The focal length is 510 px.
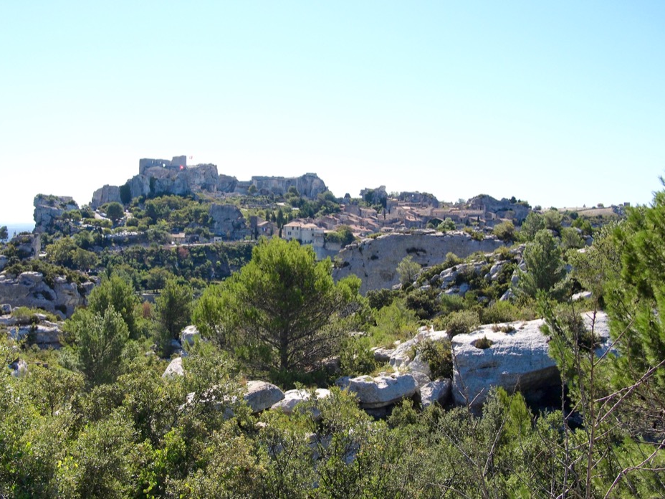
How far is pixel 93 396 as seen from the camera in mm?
8838

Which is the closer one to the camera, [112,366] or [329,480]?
[329,480]

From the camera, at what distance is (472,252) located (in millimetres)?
40860

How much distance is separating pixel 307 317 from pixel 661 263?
9.19 metres

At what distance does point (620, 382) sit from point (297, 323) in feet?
29.2

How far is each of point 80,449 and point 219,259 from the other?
69796 millimetres

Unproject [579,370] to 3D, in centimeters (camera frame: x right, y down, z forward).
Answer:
(127, 62, 265)

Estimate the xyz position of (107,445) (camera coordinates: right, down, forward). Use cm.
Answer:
(-286, 249, 651)

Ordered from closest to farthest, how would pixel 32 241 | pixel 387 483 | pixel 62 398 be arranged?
pixel 387 483, pixel 62 398, pixel 32 241

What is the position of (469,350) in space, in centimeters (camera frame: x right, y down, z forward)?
(355, 261, 1332)

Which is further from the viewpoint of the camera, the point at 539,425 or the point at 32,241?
the point at 32,241

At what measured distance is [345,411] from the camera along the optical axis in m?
7.59

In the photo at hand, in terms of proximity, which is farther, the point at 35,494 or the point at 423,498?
the point at 423,498

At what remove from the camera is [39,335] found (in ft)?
89.0

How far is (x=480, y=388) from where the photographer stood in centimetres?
1252

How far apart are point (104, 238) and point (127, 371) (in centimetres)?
6808

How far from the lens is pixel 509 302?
1909cm

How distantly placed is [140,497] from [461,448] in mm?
5131

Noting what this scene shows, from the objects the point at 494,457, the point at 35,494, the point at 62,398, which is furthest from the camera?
the point at 62,398

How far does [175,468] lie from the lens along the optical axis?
23.2 ft

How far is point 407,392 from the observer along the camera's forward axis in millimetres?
12583

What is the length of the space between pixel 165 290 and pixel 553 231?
25.4 metres

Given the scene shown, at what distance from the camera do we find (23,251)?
175 ft
